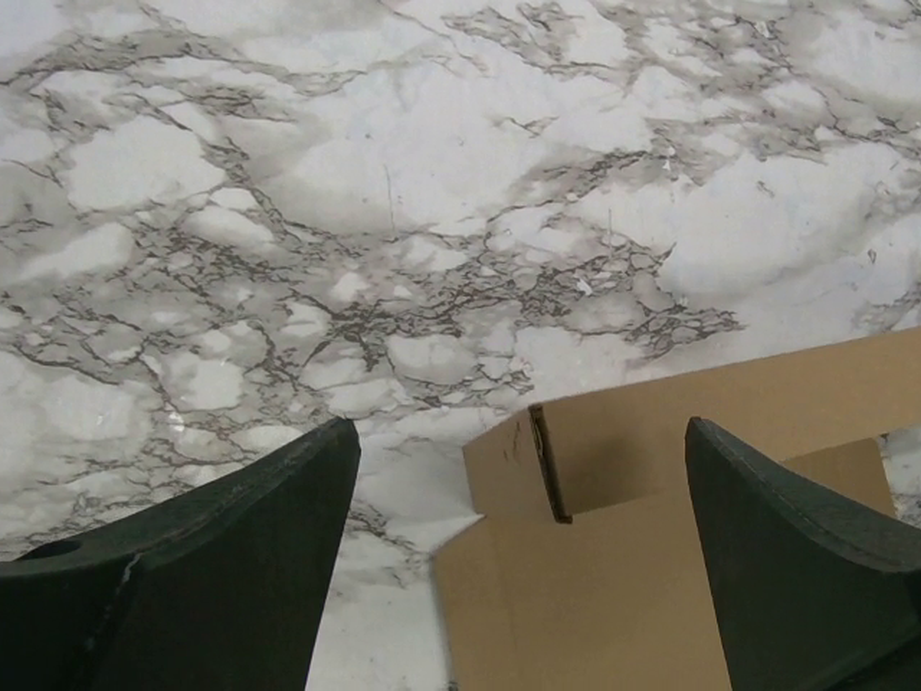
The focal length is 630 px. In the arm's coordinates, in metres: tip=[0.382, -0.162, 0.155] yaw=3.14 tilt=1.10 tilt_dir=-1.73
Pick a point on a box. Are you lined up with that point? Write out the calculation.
Box: at (576, 601)
Spot straight below the gripper: (438, 455)
Offset right in the image ≈ 0.065 m
Offset up in the image ≈ -0.066 m
Image right, in the arm's axes = (cos(yaw), sin(yaw)) = (cos(3.14), sin(3.14)) = (-1.000, 0.002)
Image up, in the arm's axes = (-sin(yaw), cos(yaw)) = (-0.002, -1.000)
Move = offset right · image right + offset up · image up = 0.065 · (-1.000, 0.002) + (-0.066) · (-0.002, -1.000) = (-0.065, 0.066) m
New position = tip + move = (0.382, -0.162) + (-0.065, 0.066) = (0.317, -0.096) m
Distance to move = √((-0.065)² + 0.066²) = 0.093 m
Lined up (within 0.02 m)? 0.093 ≥ 0.02, so no
